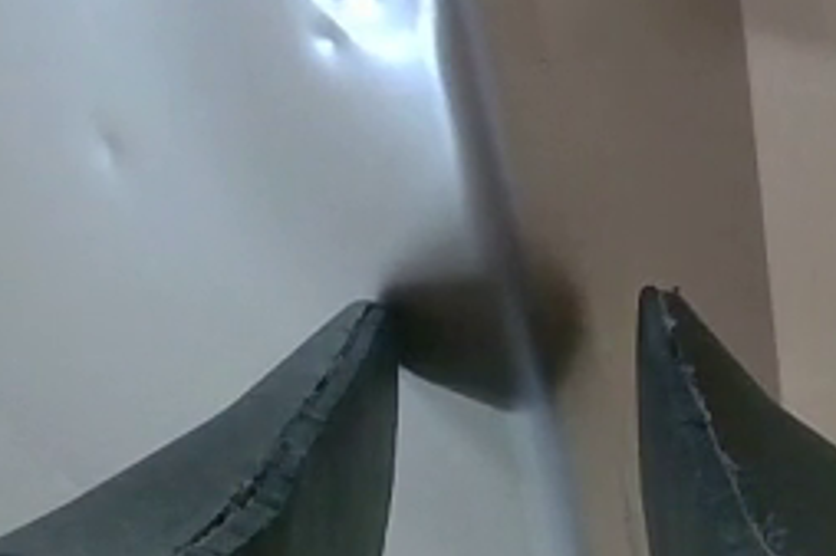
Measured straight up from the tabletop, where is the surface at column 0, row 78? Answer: 2.4 in
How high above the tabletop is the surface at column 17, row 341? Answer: 2.4 in
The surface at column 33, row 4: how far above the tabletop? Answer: 2.4 in
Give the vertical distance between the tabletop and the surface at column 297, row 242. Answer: 2.5 in
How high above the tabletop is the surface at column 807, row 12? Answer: 0.0 in
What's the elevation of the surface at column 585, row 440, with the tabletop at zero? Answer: 2.3 in
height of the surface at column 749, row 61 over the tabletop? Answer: 0.0 in
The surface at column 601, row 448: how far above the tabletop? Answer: 2.2 in
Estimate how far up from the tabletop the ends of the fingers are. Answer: 2.2 in
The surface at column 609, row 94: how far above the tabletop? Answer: 1.6 in
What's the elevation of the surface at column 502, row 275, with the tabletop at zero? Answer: 2.5 in
